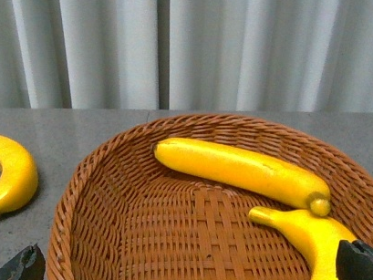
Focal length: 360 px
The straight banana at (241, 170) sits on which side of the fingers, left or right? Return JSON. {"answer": "right"}
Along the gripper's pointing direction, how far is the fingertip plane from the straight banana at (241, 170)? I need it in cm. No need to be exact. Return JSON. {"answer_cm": 24}
